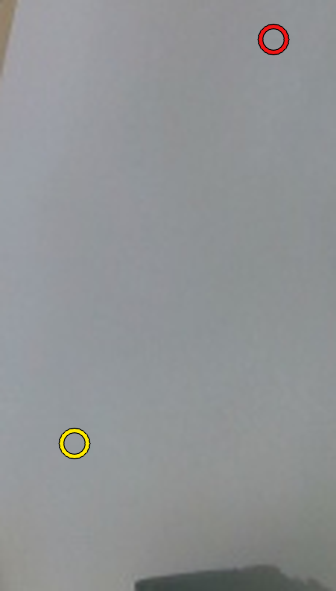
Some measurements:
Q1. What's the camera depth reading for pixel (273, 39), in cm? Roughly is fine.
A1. 22 centimetres

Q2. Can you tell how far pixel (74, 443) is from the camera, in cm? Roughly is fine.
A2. 34 centimetres

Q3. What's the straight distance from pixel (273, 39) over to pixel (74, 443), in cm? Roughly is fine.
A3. 22 centimetres

